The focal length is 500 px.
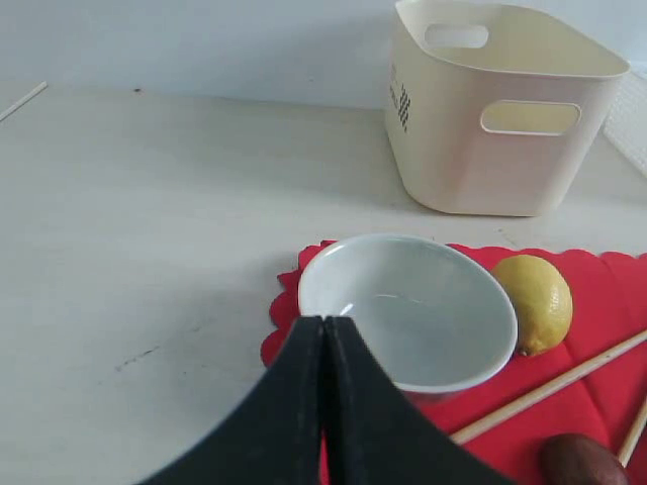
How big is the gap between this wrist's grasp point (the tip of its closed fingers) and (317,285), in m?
0.195

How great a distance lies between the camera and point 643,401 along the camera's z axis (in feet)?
0.975

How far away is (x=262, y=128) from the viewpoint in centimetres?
58.1

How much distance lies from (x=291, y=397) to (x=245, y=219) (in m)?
0.359

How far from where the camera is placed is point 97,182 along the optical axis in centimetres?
46.4

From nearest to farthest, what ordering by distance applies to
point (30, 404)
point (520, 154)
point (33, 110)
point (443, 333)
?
point (30, 404) → point (443, 333) → point (520, 154) → point (33, 110)

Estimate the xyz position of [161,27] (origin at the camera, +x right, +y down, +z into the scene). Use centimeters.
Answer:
(-19.1, -23.0, 59.9)

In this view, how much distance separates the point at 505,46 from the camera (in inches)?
22.49

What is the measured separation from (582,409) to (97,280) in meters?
0.326

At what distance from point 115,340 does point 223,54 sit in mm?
408

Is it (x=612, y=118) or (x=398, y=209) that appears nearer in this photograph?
(x=398, y=209)

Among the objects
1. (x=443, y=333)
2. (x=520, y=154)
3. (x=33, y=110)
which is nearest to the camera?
(x=443, y=333)

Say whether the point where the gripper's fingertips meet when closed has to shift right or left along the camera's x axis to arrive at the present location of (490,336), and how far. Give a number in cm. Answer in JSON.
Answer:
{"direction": "right", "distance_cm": 9.5}

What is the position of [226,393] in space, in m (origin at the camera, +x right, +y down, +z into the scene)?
(-0.055, 0.101, 0.292)

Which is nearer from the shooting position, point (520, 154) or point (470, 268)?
point (470, 268)

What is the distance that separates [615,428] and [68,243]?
39.1 cm

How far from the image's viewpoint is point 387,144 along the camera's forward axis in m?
0.570

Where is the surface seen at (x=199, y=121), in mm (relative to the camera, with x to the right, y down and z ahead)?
(-143, -115, 585)

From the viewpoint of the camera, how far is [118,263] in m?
0.376

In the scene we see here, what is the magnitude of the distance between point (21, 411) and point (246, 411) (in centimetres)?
26.1

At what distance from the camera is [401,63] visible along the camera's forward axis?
0.462 m

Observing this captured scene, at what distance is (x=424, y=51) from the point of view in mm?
394

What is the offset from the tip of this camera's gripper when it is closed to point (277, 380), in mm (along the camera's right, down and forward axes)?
(-9, -4, -34)

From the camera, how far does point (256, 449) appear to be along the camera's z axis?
6.6 cm

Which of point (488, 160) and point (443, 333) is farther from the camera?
point (488, 160)

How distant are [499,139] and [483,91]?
5.1cm

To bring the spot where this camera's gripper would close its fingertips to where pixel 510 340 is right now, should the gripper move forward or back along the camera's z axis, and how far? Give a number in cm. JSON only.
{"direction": "forward", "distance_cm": 15.0}
